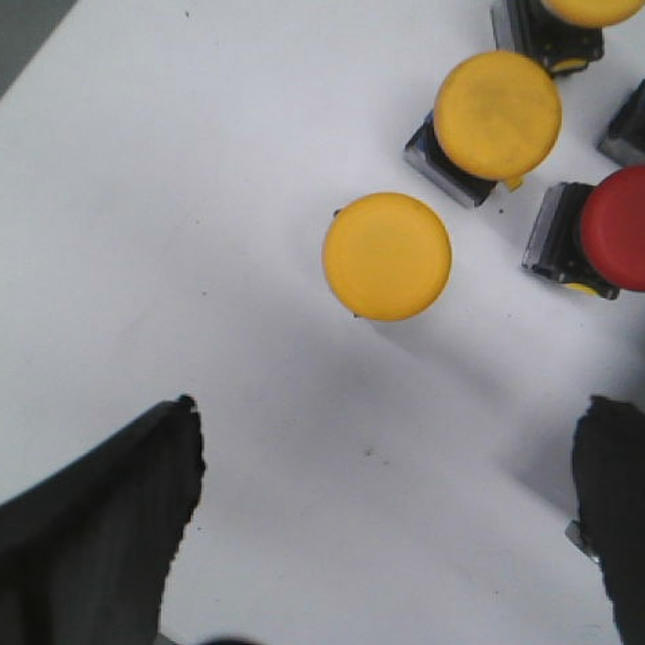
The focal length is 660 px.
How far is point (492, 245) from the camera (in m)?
0.268
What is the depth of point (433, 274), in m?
0.192
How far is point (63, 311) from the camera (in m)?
0.258
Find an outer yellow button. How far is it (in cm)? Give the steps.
Position in the image: (386, 254)
Edges: (324, 257), (450, 257)
Size in the image = 450 - 324 = 126 px
Actual size ≈ 3.7 cm
Distance = focal length * actual size / size in the image = 660 * 3.7 / 126 = 19.4 cm
